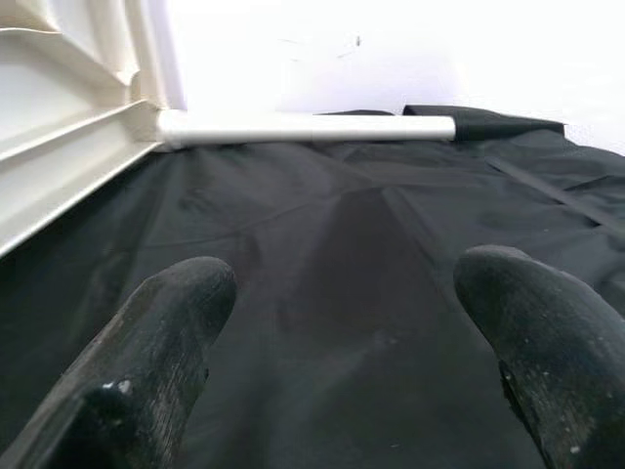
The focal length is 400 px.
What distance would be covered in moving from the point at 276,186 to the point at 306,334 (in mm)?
193

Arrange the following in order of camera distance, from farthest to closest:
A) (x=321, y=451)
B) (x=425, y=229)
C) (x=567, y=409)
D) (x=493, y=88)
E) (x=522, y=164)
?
(x=493, y=88)
(x=522, y=164)
(x=425, y=229)
(x=321, y=451)
(x=567, y=409)

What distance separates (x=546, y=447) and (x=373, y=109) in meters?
0.58

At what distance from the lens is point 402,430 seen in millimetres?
144

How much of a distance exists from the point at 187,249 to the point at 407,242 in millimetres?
149

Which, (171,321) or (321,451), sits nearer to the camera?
(171,321)

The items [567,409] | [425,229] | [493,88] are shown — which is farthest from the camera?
[493,88]

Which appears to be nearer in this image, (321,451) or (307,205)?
(321,451)

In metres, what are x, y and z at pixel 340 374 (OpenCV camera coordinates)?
(0.012, 0.063, 0.169)

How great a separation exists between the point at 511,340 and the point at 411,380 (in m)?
0.10

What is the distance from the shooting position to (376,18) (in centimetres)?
55.4

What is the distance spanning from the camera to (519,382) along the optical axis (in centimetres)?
7.7

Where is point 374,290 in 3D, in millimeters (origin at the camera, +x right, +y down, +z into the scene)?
(35, 35, 221)

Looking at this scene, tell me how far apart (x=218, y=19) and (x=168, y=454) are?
548 millimetres

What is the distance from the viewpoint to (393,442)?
0.14 metres

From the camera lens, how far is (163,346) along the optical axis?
6.6 centimetres

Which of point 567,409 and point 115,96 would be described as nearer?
point 567,409

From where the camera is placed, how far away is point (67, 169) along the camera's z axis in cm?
29.4

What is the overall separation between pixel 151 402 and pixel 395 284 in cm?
18.0

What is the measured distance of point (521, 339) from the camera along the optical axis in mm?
75

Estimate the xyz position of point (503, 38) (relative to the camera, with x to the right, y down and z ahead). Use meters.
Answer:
(0.287, -0.285, 0.592)

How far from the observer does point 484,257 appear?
0.09 m

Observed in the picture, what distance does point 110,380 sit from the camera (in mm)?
57
